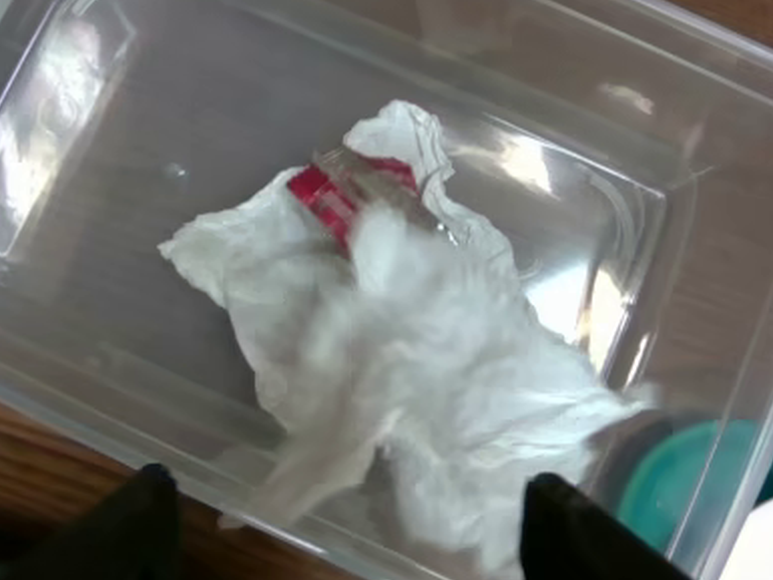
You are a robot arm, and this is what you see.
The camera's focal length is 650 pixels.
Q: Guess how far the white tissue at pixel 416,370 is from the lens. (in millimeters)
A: Somewhere near 251 millimeters.
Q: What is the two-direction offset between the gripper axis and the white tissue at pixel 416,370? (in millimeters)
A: The gripper should go 25 millimeters to the right and 74 millimeters down.
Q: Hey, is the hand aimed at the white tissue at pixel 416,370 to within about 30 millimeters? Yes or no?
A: No
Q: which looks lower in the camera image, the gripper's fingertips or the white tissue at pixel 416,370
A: The gripper's fingertips are lower in the camera image.
